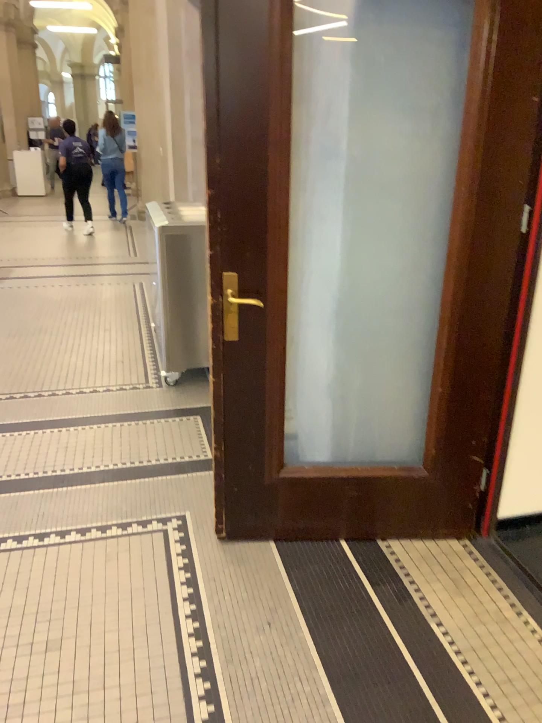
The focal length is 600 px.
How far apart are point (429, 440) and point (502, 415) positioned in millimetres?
286

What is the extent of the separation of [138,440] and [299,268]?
1296 mm

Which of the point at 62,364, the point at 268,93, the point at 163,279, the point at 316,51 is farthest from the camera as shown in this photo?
the point at 62,364

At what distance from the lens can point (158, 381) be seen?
12.7 feet

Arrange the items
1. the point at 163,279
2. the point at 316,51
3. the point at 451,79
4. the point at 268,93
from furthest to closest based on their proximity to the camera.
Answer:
1. the point at 163,279
2. the point at 316,51
3. the point at 451,79
4. the point at 268,93

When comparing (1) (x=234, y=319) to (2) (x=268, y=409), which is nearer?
(1) (x=234, y=319)

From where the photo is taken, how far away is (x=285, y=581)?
7.18 ft

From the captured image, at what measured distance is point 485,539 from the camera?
7.90 ft

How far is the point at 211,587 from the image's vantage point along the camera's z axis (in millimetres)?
2154

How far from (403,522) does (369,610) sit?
436mm

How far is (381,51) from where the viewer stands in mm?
1987

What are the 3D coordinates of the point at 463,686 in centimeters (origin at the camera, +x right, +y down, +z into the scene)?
(56, 96, 178)

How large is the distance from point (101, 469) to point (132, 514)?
1.45ft

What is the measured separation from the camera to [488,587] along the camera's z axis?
85.6 inches

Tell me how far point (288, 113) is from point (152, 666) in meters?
1.73

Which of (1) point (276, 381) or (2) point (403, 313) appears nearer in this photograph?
(1) point (276, 381)

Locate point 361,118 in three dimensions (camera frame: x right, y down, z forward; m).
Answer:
(0.30, -0.82, 2.06)

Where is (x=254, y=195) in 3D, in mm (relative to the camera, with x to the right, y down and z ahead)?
(-58, -526, 1934)

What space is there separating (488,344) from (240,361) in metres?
0.88

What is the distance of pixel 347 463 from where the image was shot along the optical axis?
2.54 m

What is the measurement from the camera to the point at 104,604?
2072mm

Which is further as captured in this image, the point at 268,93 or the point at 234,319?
the point at 234,319

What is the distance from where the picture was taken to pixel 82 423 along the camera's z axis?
133 inches
